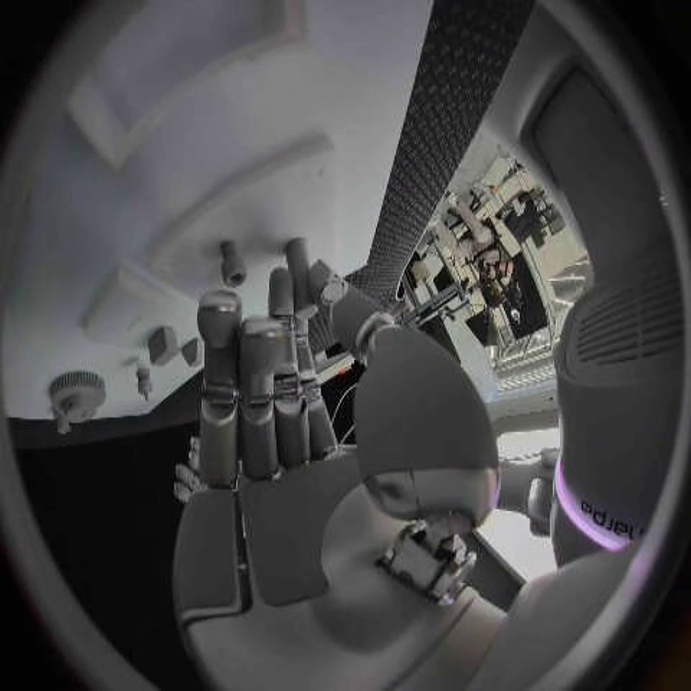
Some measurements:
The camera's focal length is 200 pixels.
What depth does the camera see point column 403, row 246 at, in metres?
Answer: 0.268 metres
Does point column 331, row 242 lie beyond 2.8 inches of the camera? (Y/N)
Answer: Y
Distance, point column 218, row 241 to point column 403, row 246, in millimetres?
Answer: 251 millimetres
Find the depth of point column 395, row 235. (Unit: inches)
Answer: 8.8 inches
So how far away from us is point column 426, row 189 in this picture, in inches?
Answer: 6.5 inches
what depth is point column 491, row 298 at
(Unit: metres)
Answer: 2.058 metres
